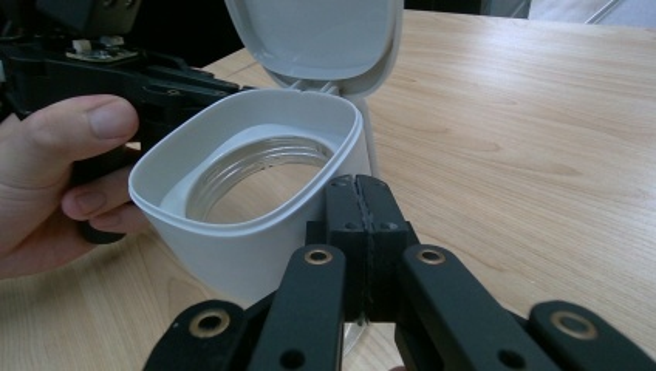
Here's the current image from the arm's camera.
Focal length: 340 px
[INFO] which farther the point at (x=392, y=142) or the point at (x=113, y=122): point at (x=392, y=142)
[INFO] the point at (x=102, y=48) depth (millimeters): 168
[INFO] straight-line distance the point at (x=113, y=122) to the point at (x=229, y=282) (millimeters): 85
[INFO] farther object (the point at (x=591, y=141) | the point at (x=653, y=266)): point at (x=591, y=141)
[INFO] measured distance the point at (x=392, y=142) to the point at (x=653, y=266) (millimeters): 169
